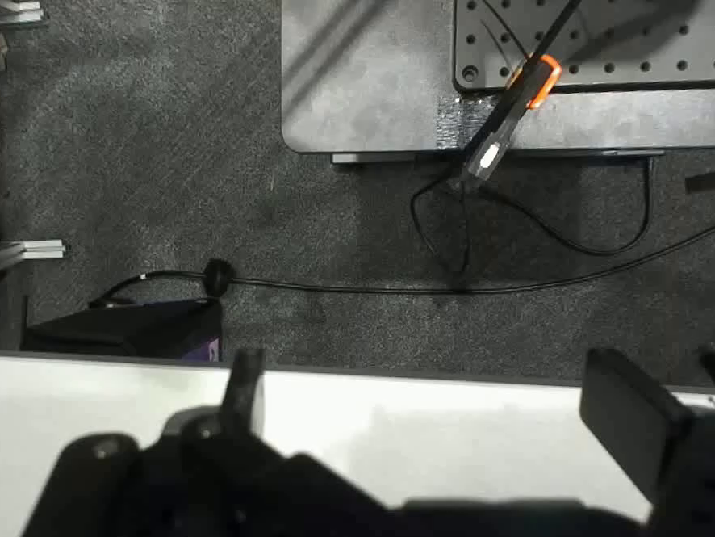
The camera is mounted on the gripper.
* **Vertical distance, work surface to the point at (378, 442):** 0cm
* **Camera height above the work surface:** 50cm
